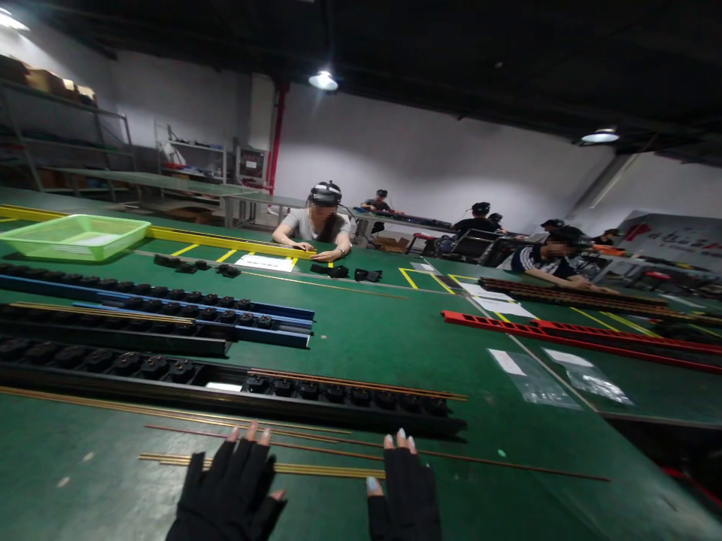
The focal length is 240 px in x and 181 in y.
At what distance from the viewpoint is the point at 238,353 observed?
0.480 meters

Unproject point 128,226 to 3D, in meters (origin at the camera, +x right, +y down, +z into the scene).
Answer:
(-1.016, -0.257, 0.916)

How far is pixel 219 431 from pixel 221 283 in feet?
1.827

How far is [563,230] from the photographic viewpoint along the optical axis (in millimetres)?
2060

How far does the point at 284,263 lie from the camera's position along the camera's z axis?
102.3 cm

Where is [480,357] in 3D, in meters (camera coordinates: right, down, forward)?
(0.316, 0.310, 0.674)

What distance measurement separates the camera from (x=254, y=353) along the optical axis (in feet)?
1.606

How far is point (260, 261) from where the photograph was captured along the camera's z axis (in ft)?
3.207

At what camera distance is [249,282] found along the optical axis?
79.8 centimetres

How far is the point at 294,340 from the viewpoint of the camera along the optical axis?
528 mm

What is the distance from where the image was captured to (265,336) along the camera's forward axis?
50.9 cm

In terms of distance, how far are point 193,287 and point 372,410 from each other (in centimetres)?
65.0

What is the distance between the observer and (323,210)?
1421mm

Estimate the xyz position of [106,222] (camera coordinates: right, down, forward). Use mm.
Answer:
(-1117, -280, 905)

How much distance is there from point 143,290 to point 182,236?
566 mm
